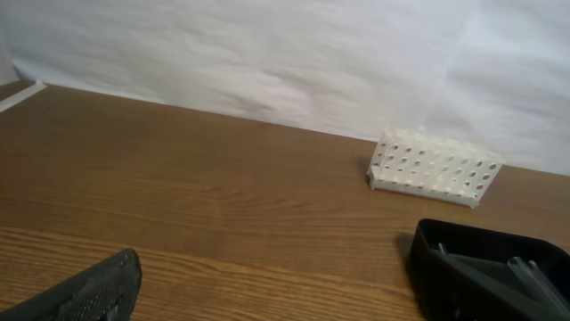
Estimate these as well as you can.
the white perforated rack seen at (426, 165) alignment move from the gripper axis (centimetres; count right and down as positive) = (21.4, 13.8)
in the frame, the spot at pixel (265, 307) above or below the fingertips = below
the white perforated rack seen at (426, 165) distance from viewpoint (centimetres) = 46.1
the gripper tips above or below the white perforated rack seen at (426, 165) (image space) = below
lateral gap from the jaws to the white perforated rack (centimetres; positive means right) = 21.4
